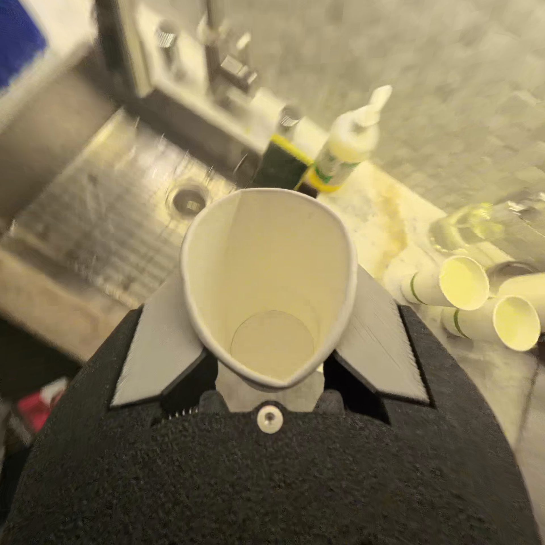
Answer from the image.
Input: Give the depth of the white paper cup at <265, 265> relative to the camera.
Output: 15.4 cm
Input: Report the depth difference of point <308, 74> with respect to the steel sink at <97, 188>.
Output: -16.6 cm
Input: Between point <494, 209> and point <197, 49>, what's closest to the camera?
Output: point <494, 209>
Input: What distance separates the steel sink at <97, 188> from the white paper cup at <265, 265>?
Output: 64.9 cm
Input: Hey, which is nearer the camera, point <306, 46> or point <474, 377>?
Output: point <306, 46>
